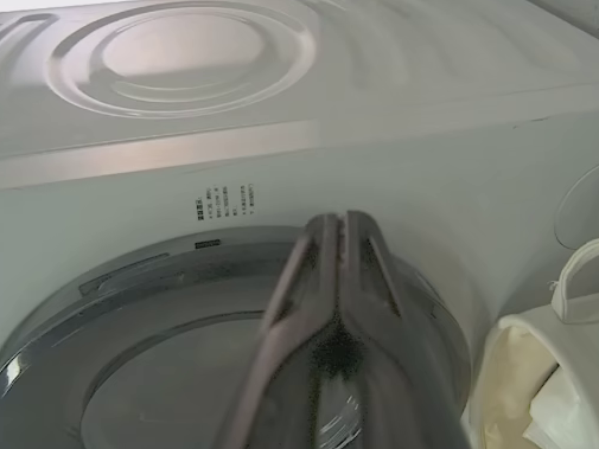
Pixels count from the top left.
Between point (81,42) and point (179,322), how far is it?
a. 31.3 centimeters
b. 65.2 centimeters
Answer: a
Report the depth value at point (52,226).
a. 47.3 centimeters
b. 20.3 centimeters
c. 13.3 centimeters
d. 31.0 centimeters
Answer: a
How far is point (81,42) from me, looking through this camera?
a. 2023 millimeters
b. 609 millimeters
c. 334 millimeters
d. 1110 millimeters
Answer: b
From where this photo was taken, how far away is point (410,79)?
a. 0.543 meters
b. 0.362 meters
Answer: a
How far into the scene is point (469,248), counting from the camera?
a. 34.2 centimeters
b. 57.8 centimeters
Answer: b
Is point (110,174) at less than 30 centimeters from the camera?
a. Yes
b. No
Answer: b
